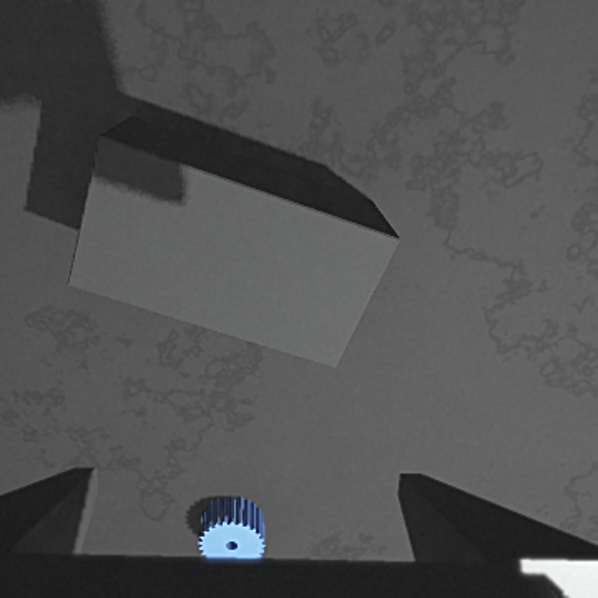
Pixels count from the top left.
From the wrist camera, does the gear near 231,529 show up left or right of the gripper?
Easy: left.
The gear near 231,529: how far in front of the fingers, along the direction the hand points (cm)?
18.4 centimetres or so.
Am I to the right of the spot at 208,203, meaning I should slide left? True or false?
true
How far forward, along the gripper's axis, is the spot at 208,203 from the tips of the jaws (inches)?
Close to 4.2 inches.
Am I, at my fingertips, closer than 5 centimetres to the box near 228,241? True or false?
false
